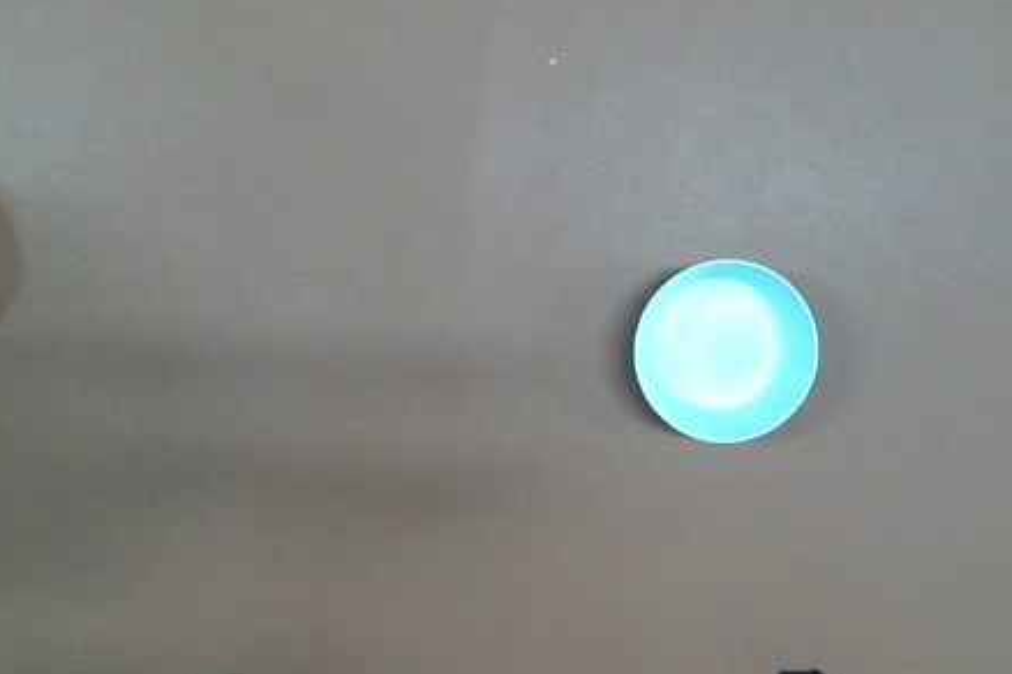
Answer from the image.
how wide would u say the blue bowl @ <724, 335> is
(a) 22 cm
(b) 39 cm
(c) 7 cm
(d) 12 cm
d
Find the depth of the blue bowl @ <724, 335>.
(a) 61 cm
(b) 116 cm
a
